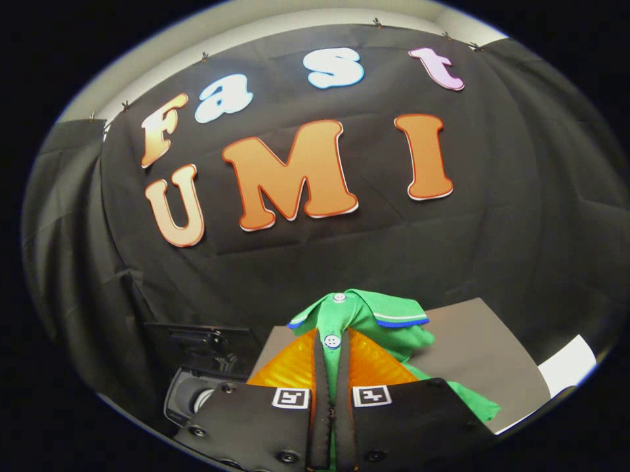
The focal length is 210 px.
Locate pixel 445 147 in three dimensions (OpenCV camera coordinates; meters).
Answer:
(0.403, -0.325, 0.516)

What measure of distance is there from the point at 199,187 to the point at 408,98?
0.778m

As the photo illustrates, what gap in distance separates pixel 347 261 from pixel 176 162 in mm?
758

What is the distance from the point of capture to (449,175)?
542 millimetres

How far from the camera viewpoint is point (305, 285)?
71.0 cm

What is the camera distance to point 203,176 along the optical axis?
626 mm

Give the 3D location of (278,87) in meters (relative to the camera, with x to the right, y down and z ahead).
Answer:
(-0.136, -0.567, 0.521)

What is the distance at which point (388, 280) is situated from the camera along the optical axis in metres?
0.672

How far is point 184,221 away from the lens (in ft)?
2.268

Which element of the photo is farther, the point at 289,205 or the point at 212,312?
the point at 212,312

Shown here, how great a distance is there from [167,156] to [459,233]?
114.2 cm

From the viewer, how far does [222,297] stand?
0.778m

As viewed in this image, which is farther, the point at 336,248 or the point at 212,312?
the point at 212,312

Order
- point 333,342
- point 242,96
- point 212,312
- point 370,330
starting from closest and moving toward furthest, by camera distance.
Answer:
1. point 333,342
2. point 370,330
3. point 242,96
4. point 212,312

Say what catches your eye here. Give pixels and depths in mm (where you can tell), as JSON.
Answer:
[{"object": "black cloth wall", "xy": [529, 229]}, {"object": "washing machine", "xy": [194, 387]}, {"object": "grey table", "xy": [483, 354]}, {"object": "green shirt", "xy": [365, 321], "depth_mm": 136}]

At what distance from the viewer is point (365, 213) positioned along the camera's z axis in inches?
24.13

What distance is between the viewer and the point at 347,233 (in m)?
0.639

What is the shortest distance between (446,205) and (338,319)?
0.623 metres
